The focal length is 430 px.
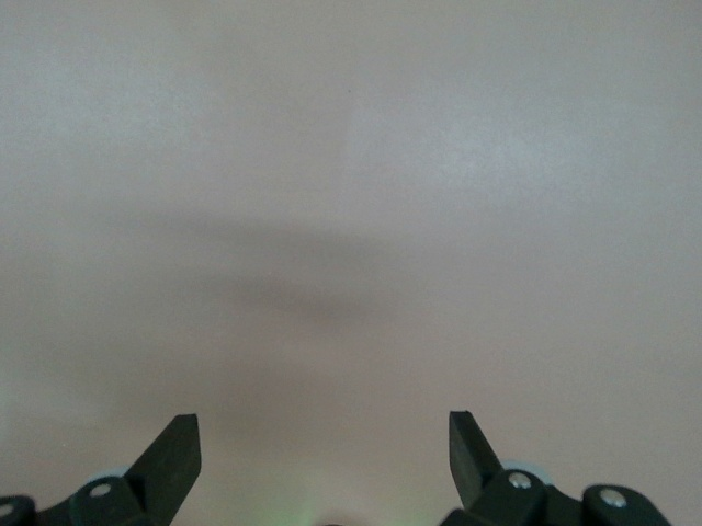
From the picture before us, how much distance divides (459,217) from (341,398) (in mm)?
318

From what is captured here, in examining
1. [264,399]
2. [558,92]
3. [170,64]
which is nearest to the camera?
[558,92]

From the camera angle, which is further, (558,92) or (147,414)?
(147,414)

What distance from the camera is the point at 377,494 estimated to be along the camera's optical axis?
26.01 inches

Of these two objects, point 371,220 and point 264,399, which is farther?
point 264,399

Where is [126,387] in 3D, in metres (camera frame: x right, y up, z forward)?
(-0.372, -0.201, 0.689)

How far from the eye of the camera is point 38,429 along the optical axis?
730 millimetres

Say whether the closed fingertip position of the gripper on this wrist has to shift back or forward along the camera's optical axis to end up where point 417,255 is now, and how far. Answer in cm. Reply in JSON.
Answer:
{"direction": "forward", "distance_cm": 42.6}

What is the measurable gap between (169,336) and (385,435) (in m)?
0.368

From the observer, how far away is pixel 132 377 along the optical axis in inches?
26.95

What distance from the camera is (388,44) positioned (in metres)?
0.546

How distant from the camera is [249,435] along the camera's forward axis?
67.4 centimetres

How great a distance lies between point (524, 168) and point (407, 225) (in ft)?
0.554

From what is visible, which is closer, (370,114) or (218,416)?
(370,114)

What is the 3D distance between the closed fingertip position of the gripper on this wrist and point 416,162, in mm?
458

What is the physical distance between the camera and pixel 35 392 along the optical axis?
28.21 inches

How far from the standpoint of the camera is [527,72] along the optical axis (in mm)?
528

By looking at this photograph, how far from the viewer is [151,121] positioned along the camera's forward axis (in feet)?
1.992

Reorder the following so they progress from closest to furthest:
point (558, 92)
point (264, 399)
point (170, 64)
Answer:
1. point (558, 92)
2. point (170, 64)
3. point (264, 399)

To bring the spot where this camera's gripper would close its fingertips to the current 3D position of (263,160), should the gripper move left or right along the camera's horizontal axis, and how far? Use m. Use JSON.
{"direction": "left", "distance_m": 0.115}

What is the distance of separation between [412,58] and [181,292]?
0.470m

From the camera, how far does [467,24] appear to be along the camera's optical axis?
52.8 centimetres

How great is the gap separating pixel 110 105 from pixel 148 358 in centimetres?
38.8

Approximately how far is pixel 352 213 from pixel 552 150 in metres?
0.272

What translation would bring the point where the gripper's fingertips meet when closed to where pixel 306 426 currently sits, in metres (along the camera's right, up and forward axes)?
(-0.062, -0.192, 0.494)

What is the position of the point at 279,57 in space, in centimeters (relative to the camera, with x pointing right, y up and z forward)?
(-10.0, 27.9, 56.8)

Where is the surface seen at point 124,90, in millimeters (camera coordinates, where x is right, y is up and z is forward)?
(-330, 251, 605)
